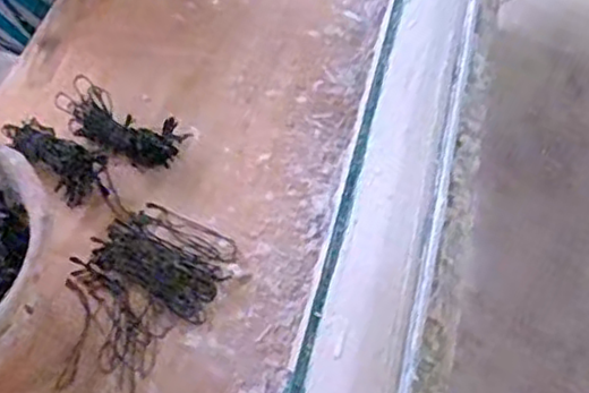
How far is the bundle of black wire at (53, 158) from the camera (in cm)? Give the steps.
Edges: (30, 119), (105, 197)
True span ≈ 12.3 cm
Span in pixels = √((105 − 30)² + (197 − 119)²) = 108 px
Focal length ≈ 760 px
Distance from the camera = focal length × true span ÷ span in pixels = 760 × 12.3 ÷ 108 = 86.6 cm
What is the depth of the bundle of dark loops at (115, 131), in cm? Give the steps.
Edges: (56, 97), (179, 153)
True span ≈ 16.1 cm
Span in pixels = √((179 − 56)² + (153 − 97)²) = 135 px
Distance from the camera = focal length × true span ÷ span in pixels = 760 × 16.1 ÷ 135 = 90.6 cm
